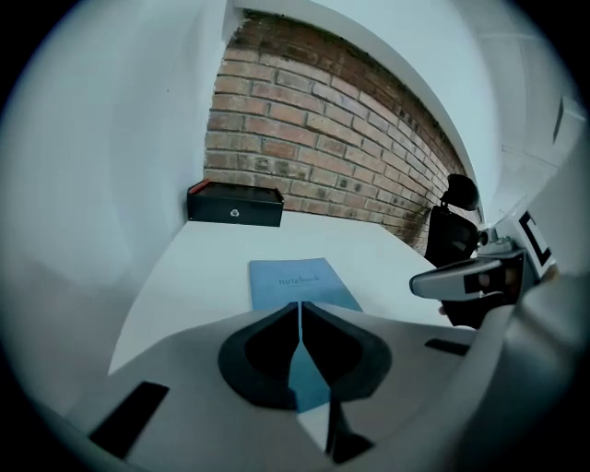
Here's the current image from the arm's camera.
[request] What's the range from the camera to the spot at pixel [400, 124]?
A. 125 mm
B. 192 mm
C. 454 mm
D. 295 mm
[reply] C
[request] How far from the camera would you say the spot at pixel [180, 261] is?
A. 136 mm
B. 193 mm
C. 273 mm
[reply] B
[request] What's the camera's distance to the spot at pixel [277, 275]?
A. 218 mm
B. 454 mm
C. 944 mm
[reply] A
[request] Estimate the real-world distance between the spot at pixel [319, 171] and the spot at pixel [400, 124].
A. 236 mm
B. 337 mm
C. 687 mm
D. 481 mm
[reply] D
